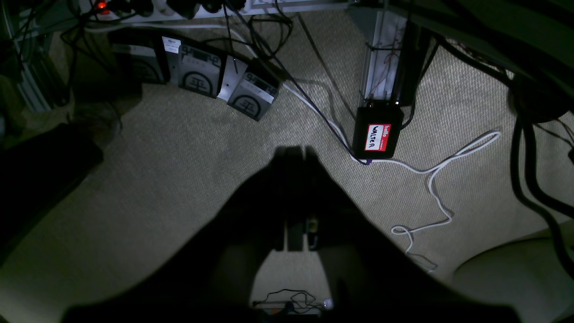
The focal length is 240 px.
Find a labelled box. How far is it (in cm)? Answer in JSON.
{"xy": [376, 135], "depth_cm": 49.3}
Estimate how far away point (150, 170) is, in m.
0.613
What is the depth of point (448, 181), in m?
0.610
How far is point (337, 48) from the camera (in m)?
0.448
